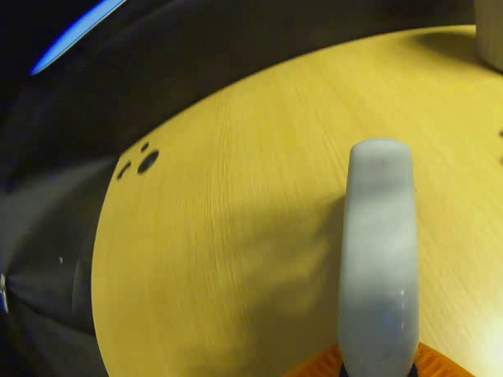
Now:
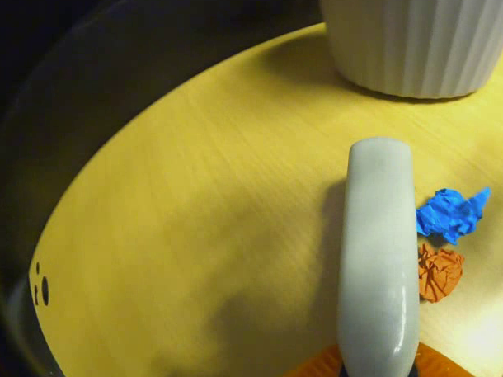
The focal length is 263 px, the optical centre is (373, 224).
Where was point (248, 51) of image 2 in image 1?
[407, 31]
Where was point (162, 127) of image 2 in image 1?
[338, 61]
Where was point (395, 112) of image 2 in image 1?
out of view
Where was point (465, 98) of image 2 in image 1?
out of view
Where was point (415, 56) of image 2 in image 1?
out of view
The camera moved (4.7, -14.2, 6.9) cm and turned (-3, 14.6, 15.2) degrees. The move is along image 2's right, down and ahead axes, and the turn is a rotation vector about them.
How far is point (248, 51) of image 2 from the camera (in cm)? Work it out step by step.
In image 1: (407, 31)
Lens distortion: too large to triangulate
Depth by eye: about 29.1 cm
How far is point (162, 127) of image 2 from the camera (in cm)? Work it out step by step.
In image 1: (338, 61)
Lens distortion: too large to triangulate
Depth by eye: about 23.1 cm
